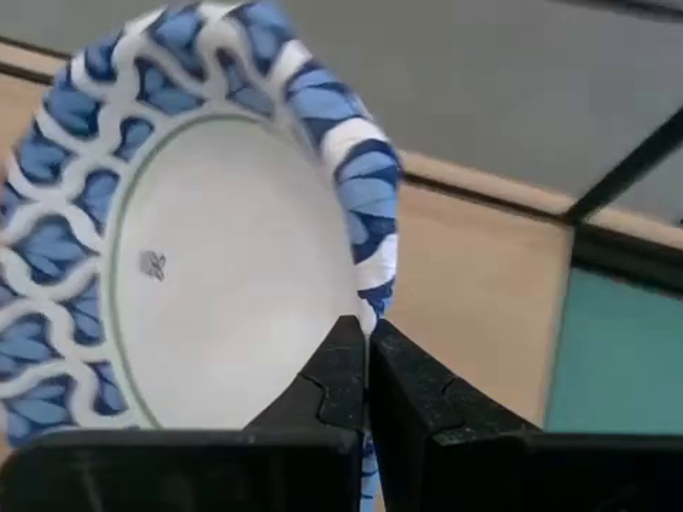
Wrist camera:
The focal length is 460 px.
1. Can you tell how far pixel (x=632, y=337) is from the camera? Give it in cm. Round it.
From where the picture was taken, pixel (x=632, y=337) is about 25 cm away.
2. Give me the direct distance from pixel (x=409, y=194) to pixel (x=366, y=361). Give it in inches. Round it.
Pixel (x=366, y=361) lies at a distance from pixel (x=409, y=194) of about 6 in.
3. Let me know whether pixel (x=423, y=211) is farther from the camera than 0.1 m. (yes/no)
yes
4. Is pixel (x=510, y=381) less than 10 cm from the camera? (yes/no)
no
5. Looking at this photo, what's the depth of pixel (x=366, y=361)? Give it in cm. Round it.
The estimated depth of pixel (x=366, y=361) from the camera is 8 cm.
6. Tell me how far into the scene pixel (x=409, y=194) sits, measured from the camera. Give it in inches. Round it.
Looking through the camera, pixel (x=409, y=194) is about 9 in away.
